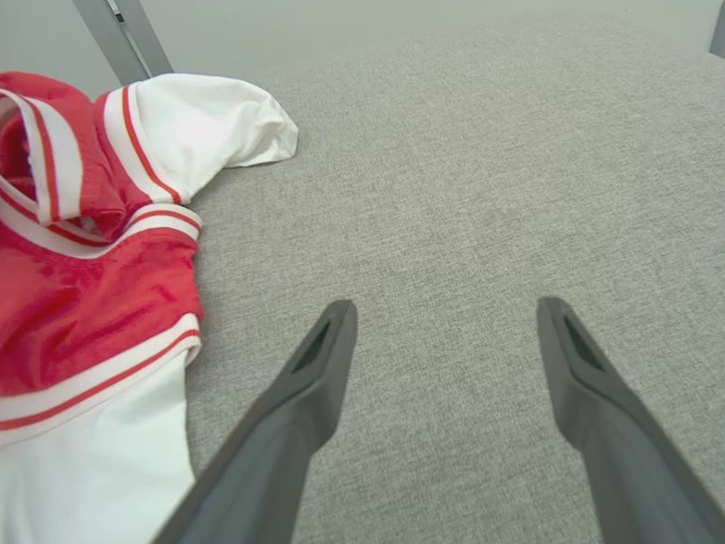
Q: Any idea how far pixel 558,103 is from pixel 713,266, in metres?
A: 0.147 m
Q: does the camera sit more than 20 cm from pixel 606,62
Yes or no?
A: yes
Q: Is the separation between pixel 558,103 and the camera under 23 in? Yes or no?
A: yes
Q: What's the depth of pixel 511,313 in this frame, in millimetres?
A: 172 mm
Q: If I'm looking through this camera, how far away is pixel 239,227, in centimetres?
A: 23.7 cm
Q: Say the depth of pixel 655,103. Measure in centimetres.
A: 25.3 cm
